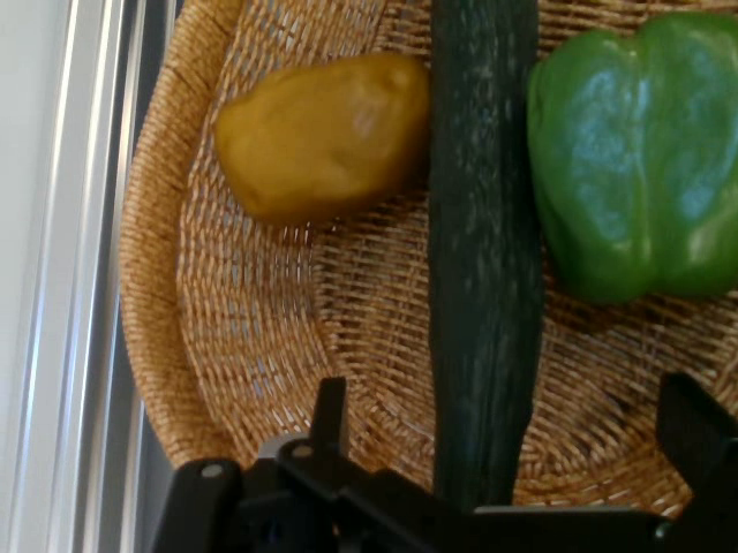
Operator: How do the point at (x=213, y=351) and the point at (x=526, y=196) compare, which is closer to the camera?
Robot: point at (x=526, y=196)
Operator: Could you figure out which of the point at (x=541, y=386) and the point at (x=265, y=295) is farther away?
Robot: point at (x=265, y=295)
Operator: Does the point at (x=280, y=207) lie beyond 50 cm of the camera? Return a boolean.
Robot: false
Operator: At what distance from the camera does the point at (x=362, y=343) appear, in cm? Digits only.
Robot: 28.9
